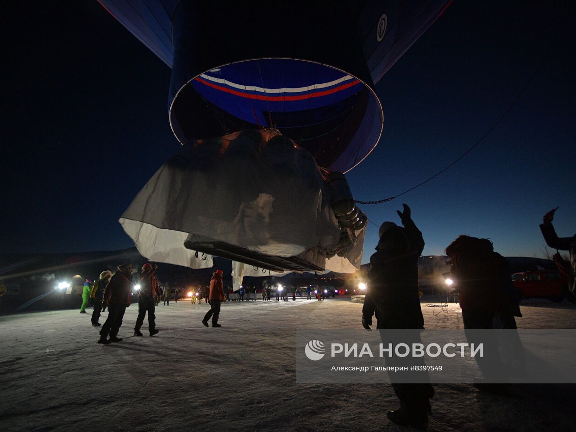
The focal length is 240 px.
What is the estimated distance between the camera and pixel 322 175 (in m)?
5.02

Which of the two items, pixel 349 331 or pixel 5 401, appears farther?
pixel 349 331

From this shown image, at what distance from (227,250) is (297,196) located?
1.43 metres

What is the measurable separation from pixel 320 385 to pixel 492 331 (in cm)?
200

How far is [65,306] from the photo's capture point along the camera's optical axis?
59.1 feet

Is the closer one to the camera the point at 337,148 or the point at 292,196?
the point at 292,196

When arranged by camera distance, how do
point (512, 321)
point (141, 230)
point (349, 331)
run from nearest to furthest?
1. point (512, 321)
2. point (141, 230)
3. point (349, 331)

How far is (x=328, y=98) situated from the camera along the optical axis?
581cm

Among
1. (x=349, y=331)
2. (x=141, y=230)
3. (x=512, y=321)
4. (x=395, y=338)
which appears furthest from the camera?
(x=349, y=331)

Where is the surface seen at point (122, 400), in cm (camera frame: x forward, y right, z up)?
(230, -153, -170)

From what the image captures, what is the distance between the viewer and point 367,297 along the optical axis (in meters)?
2.48

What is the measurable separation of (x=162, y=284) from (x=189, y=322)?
30.7m

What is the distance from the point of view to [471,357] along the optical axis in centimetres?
323

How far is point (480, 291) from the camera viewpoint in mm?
2646

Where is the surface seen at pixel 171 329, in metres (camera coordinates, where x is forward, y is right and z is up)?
(6.61, -3.12, -3.04)

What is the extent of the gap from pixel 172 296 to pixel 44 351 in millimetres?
32198

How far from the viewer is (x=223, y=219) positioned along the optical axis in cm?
277

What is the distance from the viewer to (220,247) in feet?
11.2

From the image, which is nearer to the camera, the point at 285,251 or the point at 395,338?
the point at 395,338

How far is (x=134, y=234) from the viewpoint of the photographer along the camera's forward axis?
11.1ft

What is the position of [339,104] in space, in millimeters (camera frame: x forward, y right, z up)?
(6057, 1305, 2813)

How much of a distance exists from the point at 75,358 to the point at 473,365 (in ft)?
18.7

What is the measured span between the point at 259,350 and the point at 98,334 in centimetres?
447
